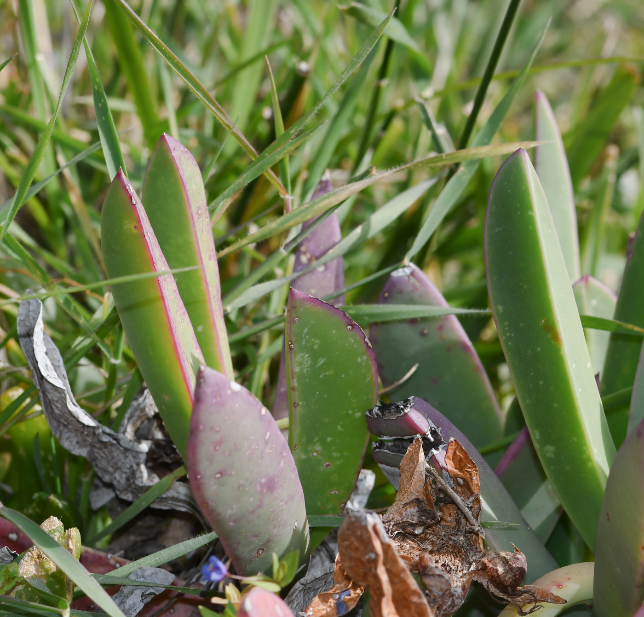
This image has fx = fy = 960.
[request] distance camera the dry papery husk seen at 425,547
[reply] 6.3 in from the camera.
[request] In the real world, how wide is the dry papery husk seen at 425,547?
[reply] It measures about 1.1 in.
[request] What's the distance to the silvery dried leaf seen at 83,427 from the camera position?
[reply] 7.2 in, roughly.
